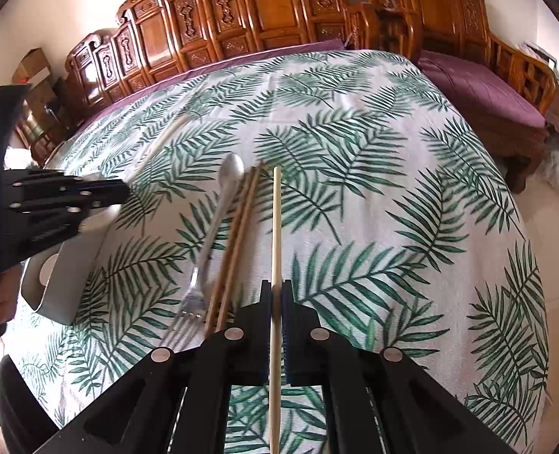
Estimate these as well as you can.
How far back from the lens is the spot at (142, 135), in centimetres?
38.3 centimetres.
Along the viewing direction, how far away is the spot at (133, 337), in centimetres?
16.6 centimetres.
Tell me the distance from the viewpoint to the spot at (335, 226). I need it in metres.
0.191 metres.
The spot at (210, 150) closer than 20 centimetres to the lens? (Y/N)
N.
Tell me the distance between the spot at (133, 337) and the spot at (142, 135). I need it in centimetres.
38.2 centimetres.
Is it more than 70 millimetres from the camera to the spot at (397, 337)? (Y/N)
Y.
